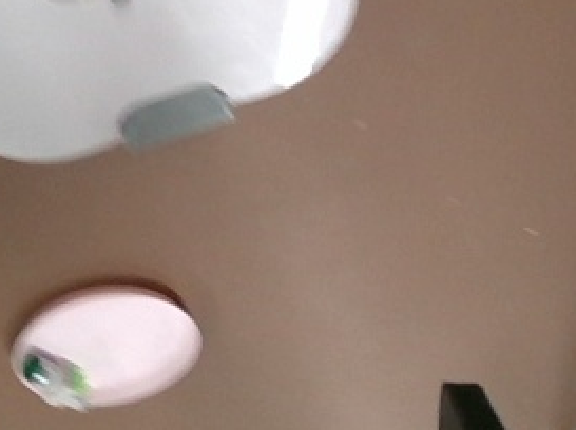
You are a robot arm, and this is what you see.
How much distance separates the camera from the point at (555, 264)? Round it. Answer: 0.97 m
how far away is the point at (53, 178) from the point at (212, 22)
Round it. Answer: 0.31 m
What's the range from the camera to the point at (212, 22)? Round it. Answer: 0.42 m
